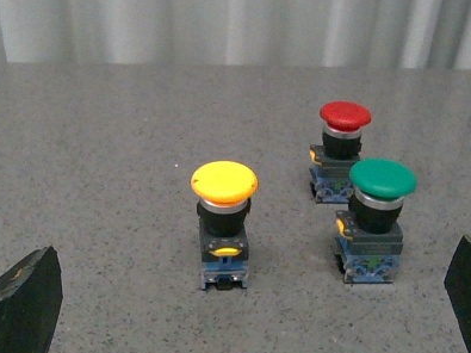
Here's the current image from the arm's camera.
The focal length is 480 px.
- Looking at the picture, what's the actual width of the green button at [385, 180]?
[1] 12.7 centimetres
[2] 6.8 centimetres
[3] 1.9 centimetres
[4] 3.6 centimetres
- [4] 3.6 centimetres
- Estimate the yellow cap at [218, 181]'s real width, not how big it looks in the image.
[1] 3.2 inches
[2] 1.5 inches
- [2] 1.5 inches
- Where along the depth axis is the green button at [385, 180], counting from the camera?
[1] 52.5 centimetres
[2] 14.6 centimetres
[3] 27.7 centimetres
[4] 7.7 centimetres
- [3] 27.7 centimetres
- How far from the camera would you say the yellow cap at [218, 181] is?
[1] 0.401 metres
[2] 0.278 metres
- [2] 0.278 metres
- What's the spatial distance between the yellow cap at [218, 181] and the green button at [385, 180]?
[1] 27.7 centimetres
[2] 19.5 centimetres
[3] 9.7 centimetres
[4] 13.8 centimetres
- [3] 9.7 centimetres
